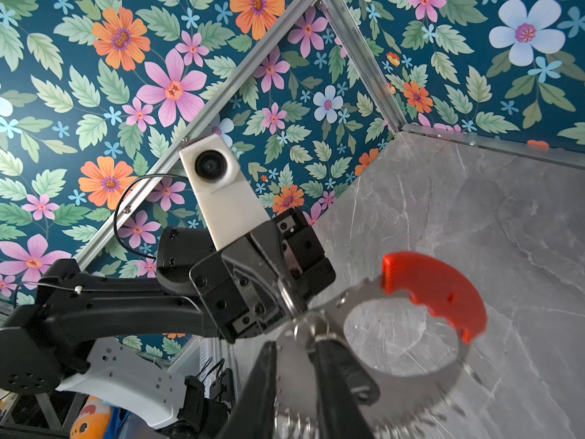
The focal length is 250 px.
Input: Using depth, how far is point (223,292) from point (251,115), in cm?
Output: About 52.5 cm.
Input: Is point (223,292) more distant from the camera than 35 cm?
Output: Nope.
Input: What's the depth to point (177,240), in cm?
Output: About 25.7 cm.
Input: the camera and point (361,79) less than 50 cm apart?
Output: Nope.
Input: If I'm looking through this camera, how far away is point (251,115), in cm?
Output: About 61.7 cm.
Input: depth check: point (67,137) vs point (261,263), which is farther
Output: Point (67,137).
